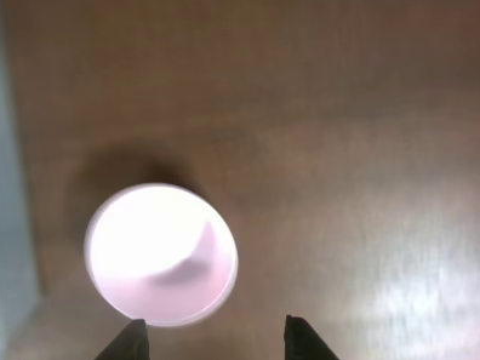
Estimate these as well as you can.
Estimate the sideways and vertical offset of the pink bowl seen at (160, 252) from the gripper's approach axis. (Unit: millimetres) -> 45 mm to the left and 130 mm down
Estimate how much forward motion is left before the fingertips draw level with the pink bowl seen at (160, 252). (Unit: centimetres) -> 24.1 cm
